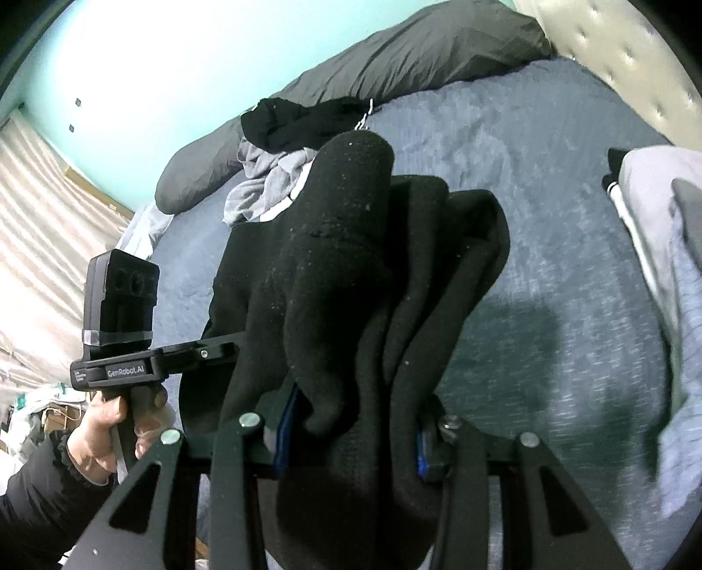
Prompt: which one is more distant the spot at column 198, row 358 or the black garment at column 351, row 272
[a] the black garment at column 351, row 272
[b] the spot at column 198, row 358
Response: [b]

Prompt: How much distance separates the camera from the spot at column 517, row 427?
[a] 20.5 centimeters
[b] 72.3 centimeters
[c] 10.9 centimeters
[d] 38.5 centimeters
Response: [a]

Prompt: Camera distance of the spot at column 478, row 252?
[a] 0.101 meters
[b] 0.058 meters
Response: [a]

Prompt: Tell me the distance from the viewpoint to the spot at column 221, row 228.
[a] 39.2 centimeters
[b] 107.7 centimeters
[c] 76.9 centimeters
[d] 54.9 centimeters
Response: [c]

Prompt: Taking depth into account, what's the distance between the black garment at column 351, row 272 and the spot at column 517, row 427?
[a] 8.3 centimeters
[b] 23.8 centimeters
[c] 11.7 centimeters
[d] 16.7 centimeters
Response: [b]

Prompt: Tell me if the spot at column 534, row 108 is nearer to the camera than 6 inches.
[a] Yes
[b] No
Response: [b]

